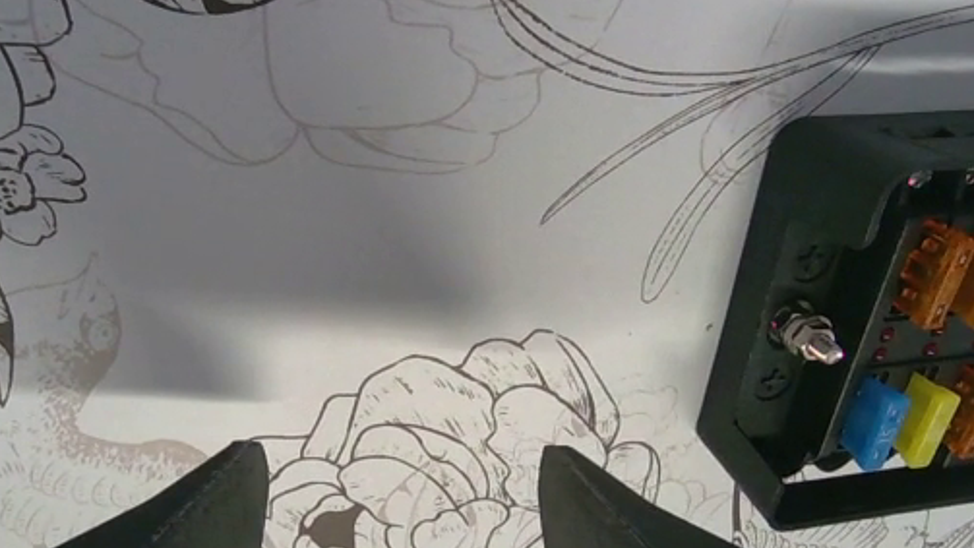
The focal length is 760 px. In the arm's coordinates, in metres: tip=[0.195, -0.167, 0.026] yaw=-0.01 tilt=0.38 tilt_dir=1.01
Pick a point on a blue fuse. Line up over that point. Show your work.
Blue fuse: pixel (880, 407)
Going straight down, the gripper lands at: (360, 394)
Offset right in the picture ≈ 0.105 m
Offset up in the picture ≈ 0.003 m
Picture right, in the arm's axes = (cos(yaw), sin(yaw)) = (cos(-0.01), sin(-0.01)) = (1.000, -0.010)
Picture up, in the arm's axes = (-sin(yaw), cos(yaw)) = (0.010, 1.000)
Move = offset right × picture right + offset up × picture up = 0.105 × (1.000, -0.010) + 0.003 × (0.010, 1.000) = (0.105, 0.002) m
New position = tip + move = (0.195, -0.167) + (0.105, 0.002) = (0.300, -0.165) m
Distance to move = √(0.105² + 0.002²) = 0.105 m
Lined up already (within 0.02 m)? 0.105 ≥ 0.02, so no
